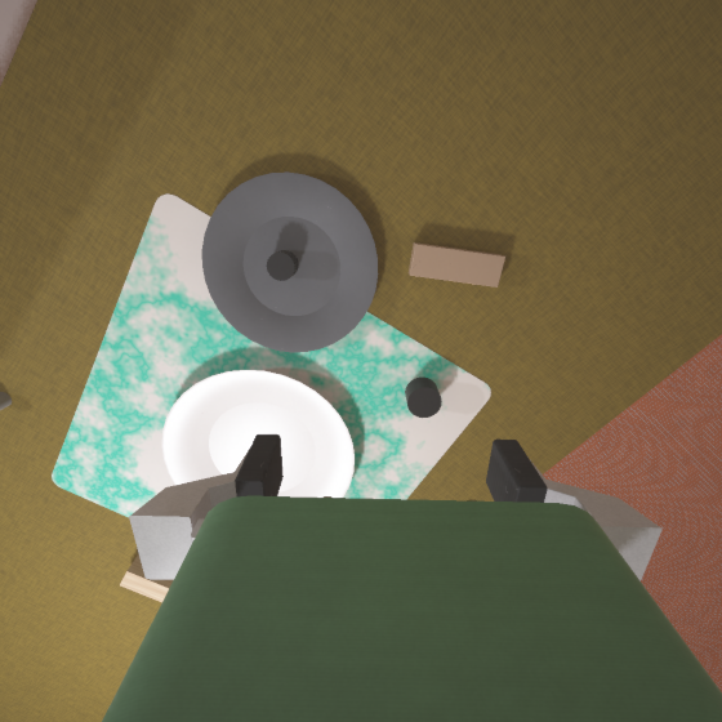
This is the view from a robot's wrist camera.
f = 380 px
### How far is it, along the gripper's heading, from the fingertips to the plate @ column 320, row 252, in centimeters? Answer in JSON.
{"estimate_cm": 29.8}

### gripper has to go left to reach the plate @ column 246, row 410? Answer in JSON.
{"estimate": true}

### Move the end effector until it points at the plate @ column 320, row 252 — how far in each direction, sideways and vertical, in centimeters? Answer in JSON. Count right and up as positive.
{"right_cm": -5.4, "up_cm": 4.1}

